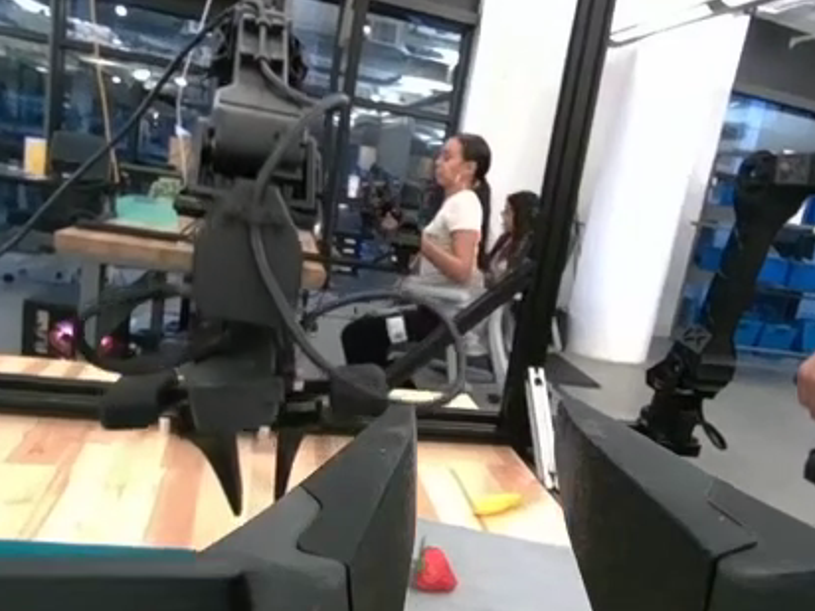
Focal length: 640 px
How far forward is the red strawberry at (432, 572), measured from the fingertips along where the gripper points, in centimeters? 29.9
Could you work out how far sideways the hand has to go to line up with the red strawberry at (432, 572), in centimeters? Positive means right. -0.5
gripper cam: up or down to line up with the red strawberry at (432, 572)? down
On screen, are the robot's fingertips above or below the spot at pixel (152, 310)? below
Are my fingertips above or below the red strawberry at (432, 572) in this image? above
